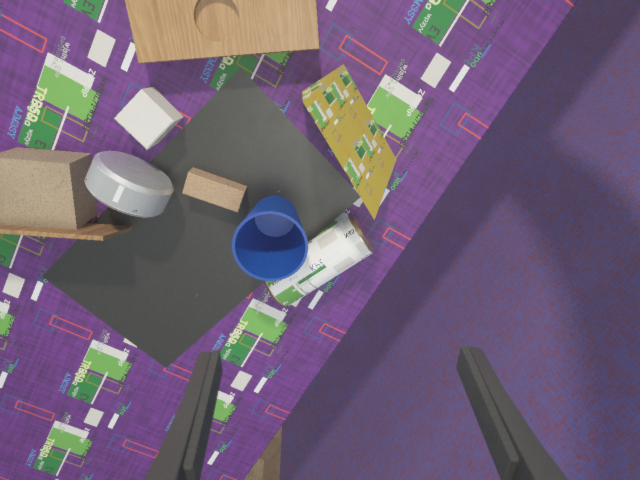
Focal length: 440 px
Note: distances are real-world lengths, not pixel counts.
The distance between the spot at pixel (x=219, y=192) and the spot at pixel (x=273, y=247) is 3.5 inches.
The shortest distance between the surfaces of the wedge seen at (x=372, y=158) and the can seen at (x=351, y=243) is 1.4 inches.
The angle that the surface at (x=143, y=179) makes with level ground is 90 degrees.
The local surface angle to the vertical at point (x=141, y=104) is 90 degrees.
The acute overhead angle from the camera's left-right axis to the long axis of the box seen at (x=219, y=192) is 21 degrees.
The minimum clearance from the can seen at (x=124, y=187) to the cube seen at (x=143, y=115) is 1.0 inches.
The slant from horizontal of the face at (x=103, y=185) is 21 degrees.
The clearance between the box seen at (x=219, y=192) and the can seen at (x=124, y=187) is 0.4 inches.
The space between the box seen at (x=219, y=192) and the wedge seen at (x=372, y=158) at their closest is 4.5 inches.
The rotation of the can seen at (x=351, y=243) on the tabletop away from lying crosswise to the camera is 35 degrees.
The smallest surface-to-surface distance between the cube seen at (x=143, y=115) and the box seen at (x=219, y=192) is 1.8 inches.
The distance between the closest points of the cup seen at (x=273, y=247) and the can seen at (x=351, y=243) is 0.5 inches.
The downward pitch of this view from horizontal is 68 degrees.
